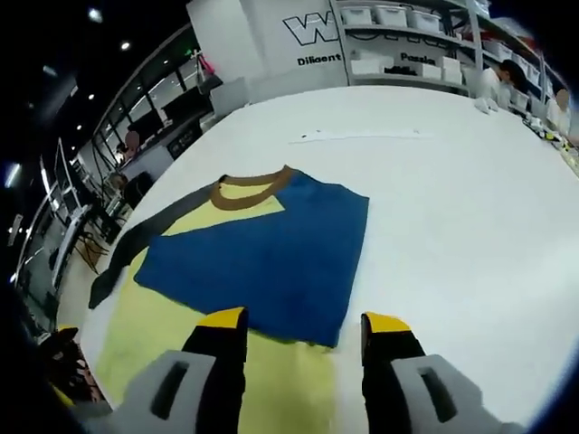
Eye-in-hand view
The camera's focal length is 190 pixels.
The depth of the collar at 249,192 is 26.0 cm.
The blue sleeve at 262,258 has a depth from the camera of 18.0 cm.
The distance between the camera and pixel 244,321 comes out to 9.2 cm.
The straight-line distance between the collar at 249,192 and the blue sleeve at 262,258 is 11.8 cm.
Of pixel 164,119 and pixel 349,295, the one in front from the camera's view is pixel 349,295.
In the comparison between pixel 443,155 and pixel 365,226, the closer to the camera is pixel 365,226.
Judging by eye, pixel 270,201 is 23.2 cm from the camera.
The distance between the camera and pixel 164,307 comes out to 16.7 cm.
